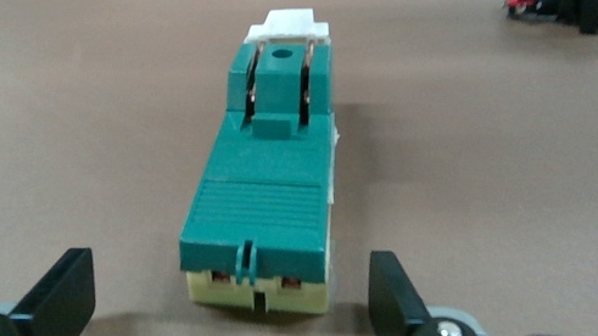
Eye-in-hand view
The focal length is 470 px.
The switch width in mm? Answer in a sentence.
Answer:
I'd estimate 44 mm.
